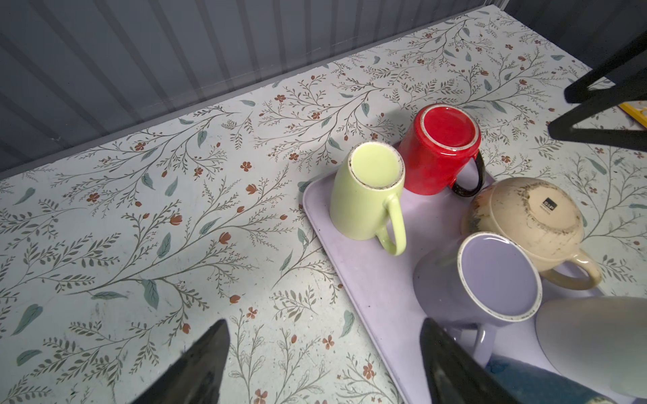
### Which vertical edge of the frame is the closest one to the handle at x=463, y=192, left or right?
right

### Which side should I shove the red mug at x=441, y=142 from, right or left, so it slides out of the frame across the closer side edge?
left

### If the gripper always grabs whichever remaining object is closest to the camera, would it grab the green mug at x=369, y=178 earlier than the handle?
yes

### Suppose a toy car drives from the handle straight to the photo's left side. Does it have to cross the middle of the photo?
yes

